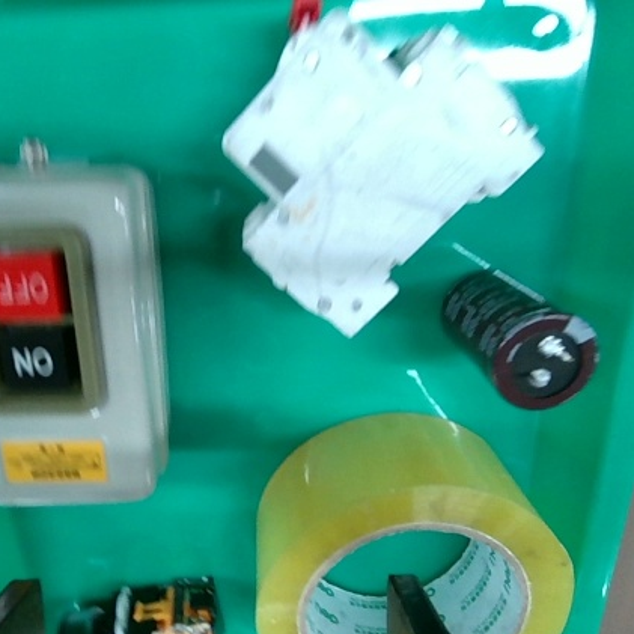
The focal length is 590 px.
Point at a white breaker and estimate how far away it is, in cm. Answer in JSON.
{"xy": [378, 166], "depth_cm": 15.7}
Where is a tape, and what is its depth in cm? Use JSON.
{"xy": [369, 496], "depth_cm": 18.6}
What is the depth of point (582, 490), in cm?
21.5
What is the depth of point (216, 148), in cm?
18.6
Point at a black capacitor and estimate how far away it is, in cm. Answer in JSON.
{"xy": [518, 341], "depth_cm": 16.2}
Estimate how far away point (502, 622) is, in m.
0.22
